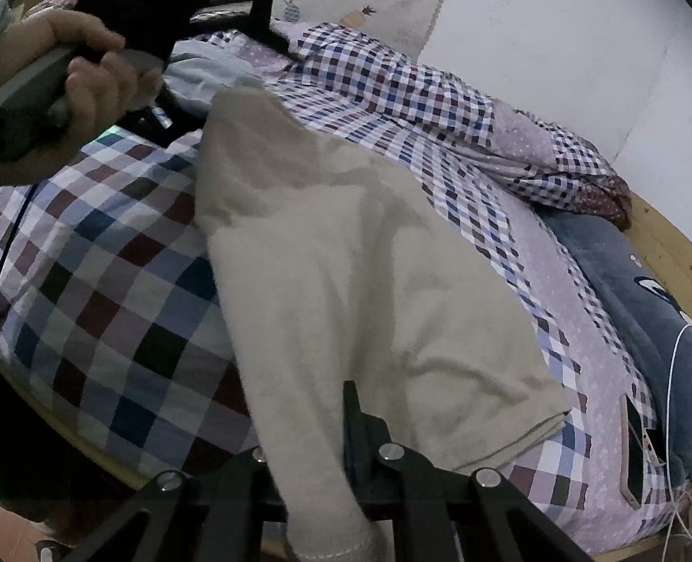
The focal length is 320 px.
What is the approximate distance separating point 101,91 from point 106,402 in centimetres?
17.3

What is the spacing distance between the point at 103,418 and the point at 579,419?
0.382m

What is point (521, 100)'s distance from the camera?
107.4 centimetres

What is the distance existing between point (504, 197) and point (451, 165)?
194 millimetres

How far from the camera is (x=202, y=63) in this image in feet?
1.320

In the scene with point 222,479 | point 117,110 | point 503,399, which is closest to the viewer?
point 222,479

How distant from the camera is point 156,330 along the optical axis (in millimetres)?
149

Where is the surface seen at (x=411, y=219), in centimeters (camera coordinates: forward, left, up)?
(25.7, -5.5, 5.2)

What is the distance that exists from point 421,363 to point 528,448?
109 mm

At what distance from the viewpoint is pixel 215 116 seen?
0.614ft

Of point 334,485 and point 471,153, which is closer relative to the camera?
point 334,485

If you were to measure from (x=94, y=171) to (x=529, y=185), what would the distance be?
3.609 feet

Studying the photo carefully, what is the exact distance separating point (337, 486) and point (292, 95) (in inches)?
32.25

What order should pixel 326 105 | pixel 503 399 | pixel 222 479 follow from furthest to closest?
1. pixel 326 105
2. pixel 503 399
3. pixel 222 479

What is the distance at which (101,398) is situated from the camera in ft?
0.425

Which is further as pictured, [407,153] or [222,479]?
[407,153]

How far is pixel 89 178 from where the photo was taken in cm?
18.8

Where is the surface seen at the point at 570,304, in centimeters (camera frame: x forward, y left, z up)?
(48.9, -43.0, -3.3)

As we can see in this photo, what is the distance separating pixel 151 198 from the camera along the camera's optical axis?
0.198m

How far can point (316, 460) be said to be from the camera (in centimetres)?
7.5

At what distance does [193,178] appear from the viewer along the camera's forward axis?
0.755ft

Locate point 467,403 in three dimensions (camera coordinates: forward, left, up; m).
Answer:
(0.166, -0.073, -0.071)

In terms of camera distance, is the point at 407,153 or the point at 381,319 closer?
the point at 381,319
